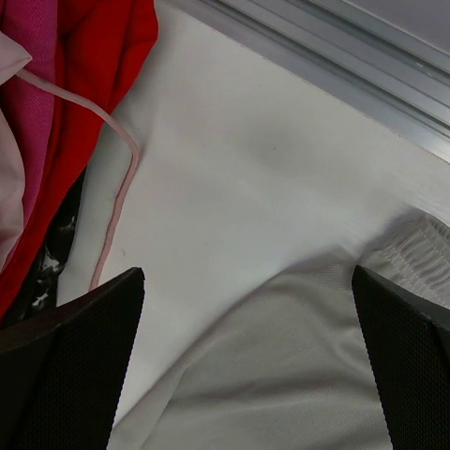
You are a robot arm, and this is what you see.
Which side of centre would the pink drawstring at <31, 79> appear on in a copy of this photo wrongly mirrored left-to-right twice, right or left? left
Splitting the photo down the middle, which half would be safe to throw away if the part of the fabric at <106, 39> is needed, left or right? right
